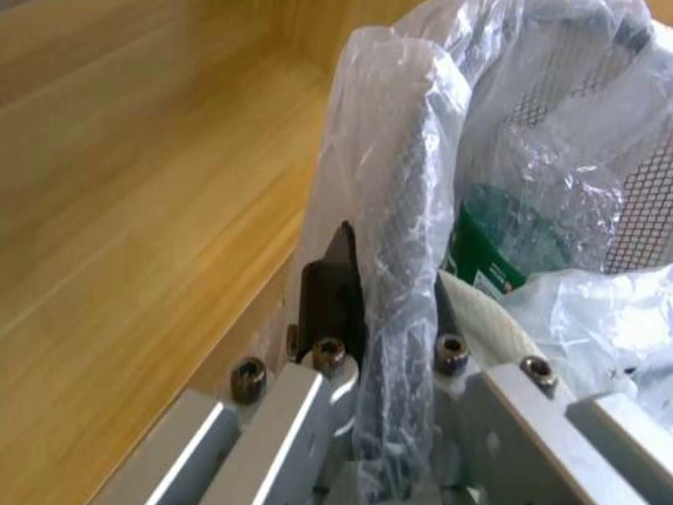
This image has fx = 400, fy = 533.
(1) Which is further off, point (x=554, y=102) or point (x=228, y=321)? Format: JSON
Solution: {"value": "point (x=228, y=321)"}
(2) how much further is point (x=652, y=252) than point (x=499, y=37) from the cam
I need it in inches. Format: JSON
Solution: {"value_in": 2.7}
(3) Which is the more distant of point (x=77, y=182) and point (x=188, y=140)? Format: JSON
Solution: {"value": "point (x=188, y=140)"}
